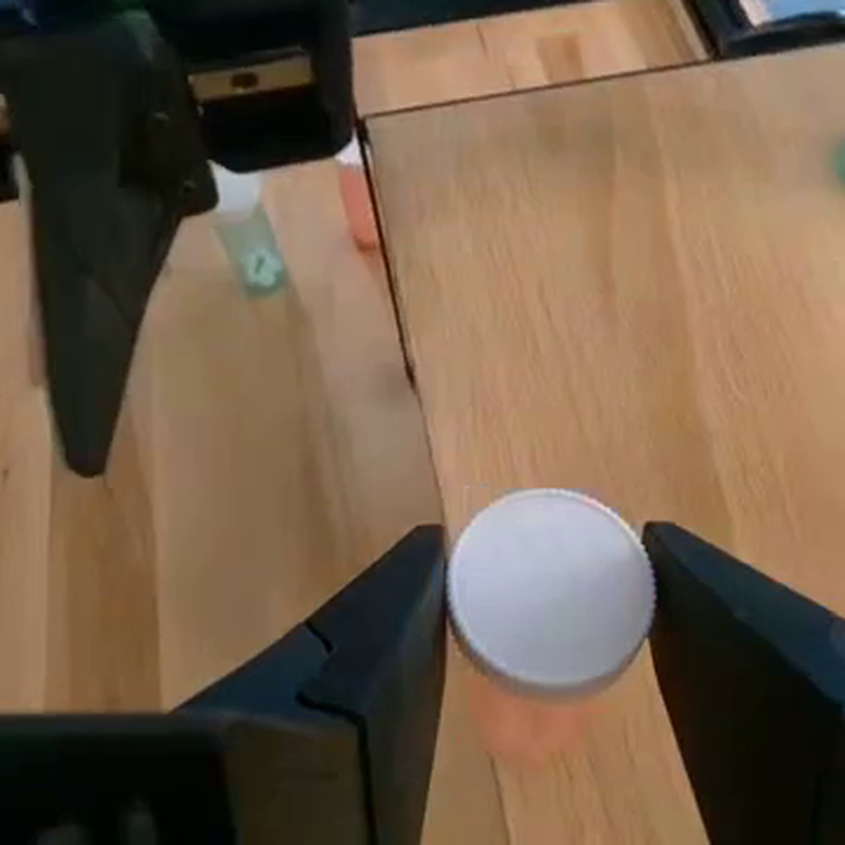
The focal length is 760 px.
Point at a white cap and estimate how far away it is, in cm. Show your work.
Pixel: (550, 566)
Opposite edges: (550, 491), (550, 693)
Size in pixels = 693 - 491 = 202 px
Real size ≈ 2.6 cm
Distance = focal length × real size / size in pixels = 760 × 2.6 / 202 = 9.8 cm
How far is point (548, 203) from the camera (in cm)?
20.0
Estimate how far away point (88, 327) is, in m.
0.13
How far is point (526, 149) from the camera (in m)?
0.21
